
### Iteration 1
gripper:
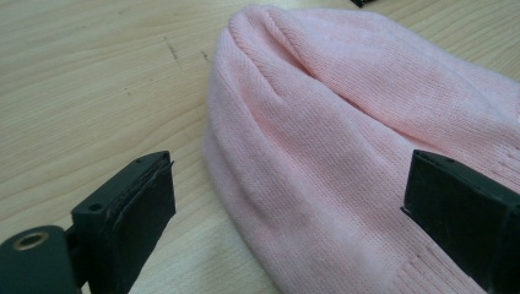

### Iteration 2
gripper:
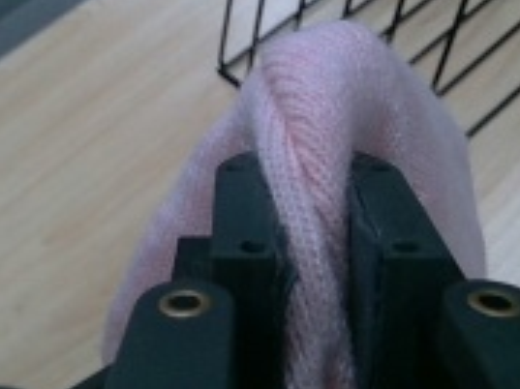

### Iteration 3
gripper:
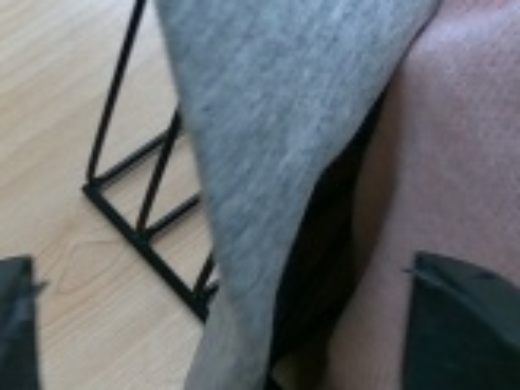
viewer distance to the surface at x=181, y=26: 84 millimeters
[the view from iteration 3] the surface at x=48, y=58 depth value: 293 millimeters
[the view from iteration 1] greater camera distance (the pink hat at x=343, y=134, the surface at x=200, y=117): the surface at x=200, y=117
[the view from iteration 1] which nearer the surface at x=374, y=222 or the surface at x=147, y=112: the surface at x=374, y=222
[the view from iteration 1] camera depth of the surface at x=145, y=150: 170 millimeters
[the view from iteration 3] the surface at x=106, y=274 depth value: 235 millimeters
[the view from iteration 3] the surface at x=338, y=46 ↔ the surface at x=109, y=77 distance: 203 millimeters
